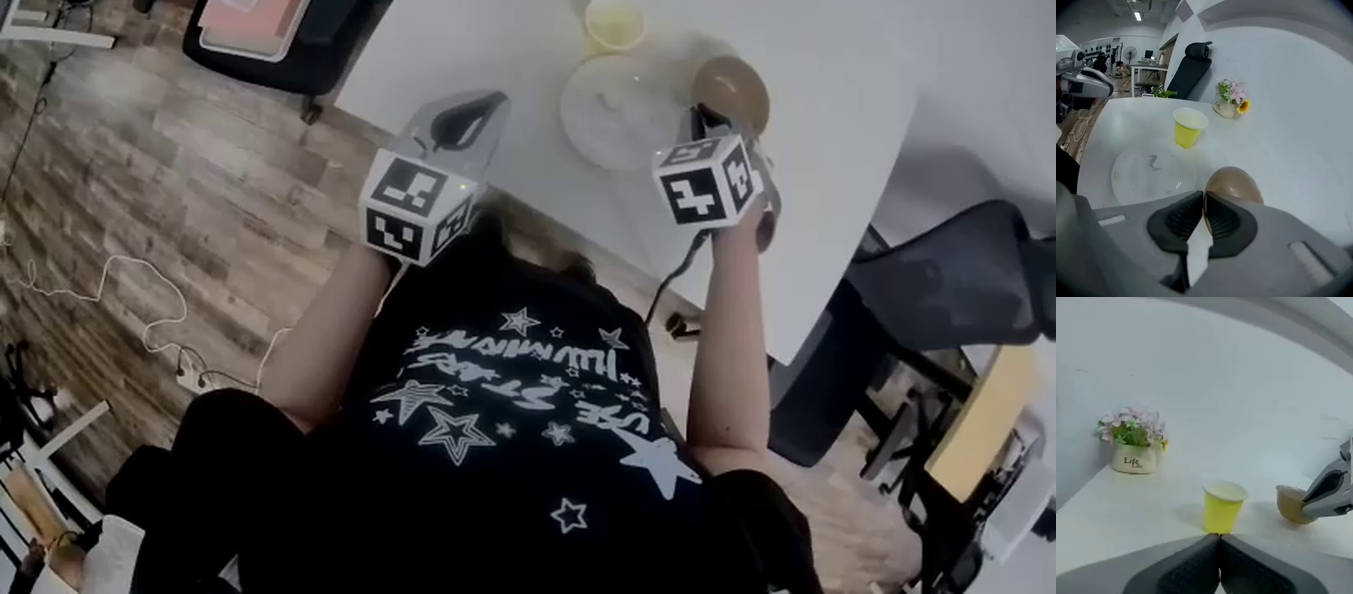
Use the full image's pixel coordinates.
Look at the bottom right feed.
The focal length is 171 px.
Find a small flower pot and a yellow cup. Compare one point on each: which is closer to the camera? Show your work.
Small flower pot: at (1133, 442), depth: about 43.3 cm
Yellow cup: at (1223, 507), depth: about 24.9 cm
Depths: 24.9 < 43.3
Answer: yellow cup
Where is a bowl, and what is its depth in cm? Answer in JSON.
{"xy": [1292, 504], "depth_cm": 29.5}
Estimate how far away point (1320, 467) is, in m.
0.80
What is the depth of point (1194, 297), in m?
0.49
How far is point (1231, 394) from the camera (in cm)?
60.2
